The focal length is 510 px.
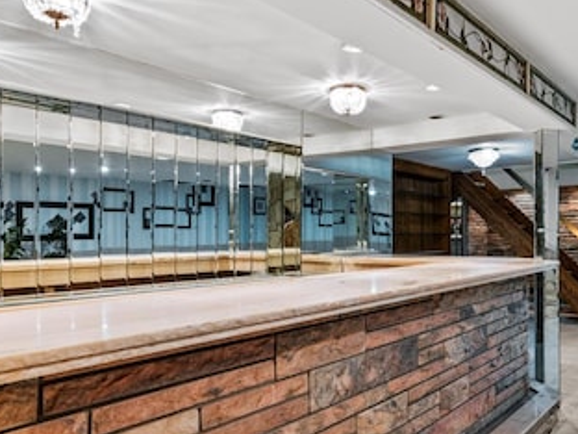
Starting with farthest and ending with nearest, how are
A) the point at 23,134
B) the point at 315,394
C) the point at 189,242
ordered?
1. the point at 189,242
2. the point at 23,134
3. the point at 315,394

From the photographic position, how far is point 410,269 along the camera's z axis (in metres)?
2.95

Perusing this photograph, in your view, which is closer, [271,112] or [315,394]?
[315,394]

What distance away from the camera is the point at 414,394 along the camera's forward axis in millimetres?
2284

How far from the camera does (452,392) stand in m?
2.58

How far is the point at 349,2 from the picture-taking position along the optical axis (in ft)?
6.30

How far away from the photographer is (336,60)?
3.41m

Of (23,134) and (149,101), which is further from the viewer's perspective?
(149,101)

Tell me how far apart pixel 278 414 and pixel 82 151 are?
5.07 feet

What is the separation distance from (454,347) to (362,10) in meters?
1.74

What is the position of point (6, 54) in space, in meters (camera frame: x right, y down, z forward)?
(-1.67, -0.96, 3.23)

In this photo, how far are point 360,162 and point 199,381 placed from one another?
4766 millimetres

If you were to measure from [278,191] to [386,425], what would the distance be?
1901mm

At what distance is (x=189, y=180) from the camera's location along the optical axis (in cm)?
295

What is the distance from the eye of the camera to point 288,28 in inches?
115

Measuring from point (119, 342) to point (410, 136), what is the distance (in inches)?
187

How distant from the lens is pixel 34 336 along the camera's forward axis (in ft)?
3.63

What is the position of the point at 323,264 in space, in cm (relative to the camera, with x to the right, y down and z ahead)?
(30, 40, 423)

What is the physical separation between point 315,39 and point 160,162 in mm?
1175

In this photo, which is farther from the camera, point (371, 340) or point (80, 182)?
point (80, 182)

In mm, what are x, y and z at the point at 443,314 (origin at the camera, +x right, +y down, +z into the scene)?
(806, 504, 2540)

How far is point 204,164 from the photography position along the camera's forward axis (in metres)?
3.03

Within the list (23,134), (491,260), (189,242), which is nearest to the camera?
(23,134)
